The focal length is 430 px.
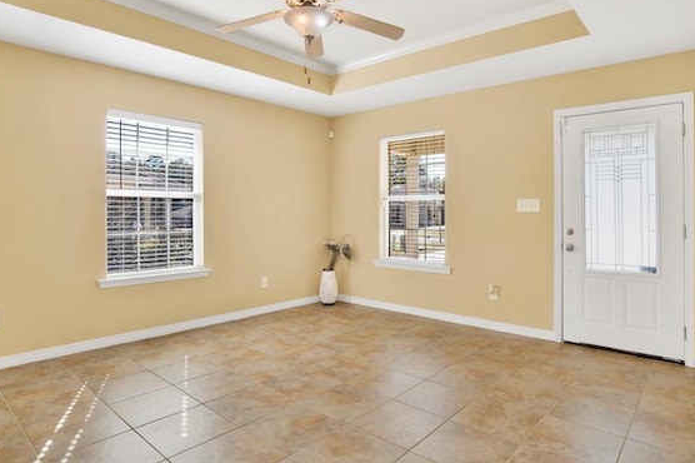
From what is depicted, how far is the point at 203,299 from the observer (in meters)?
4.68

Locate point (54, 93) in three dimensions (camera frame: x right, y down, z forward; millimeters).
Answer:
(-2422, -1146, 3650)

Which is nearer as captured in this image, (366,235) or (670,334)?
(670,334)

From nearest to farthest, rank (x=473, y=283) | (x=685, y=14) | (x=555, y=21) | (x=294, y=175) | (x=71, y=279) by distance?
(x=685, y=14) < (x=555, y=21) < (x=71, y=279) < (x=473, y=283) < (x=294, y=175)

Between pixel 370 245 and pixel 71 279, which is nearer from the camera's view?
pixel 71 279

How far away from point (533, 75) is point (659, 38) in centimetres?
107

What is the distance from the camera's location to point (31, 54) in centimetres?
353

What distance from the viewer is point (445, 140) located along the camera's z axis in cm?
478

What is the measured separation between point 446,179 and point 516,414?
9.13ft

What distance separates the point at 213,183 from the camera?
4.74m

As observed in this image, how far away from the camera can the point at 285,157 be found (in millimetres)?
5439

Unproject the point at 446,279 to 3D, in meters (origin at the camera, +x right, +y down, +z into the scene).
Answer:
(1.12, 0.54, 4.82)

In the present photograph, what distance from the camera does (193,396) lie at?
2932 millimetres

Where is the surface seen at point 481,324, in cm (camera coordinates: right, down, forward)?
(142, 98, 452)

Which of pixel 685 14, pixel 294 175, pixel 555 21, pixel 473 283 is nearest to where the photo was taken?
pixel 685 14

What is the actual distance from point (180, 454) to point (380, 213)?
147 inches

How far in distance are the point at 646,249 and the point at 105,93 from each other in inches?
192

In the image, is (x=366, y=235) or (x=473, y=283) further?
(x=366, y=235)

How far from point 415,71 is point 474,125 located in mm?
912

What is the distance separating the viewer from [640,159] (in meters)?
3.51

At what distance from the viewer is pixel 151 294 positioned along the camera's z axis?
4.28 metres

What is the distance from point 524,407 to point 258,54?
12.1 feet

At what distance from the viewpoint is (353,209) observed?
5754 mm
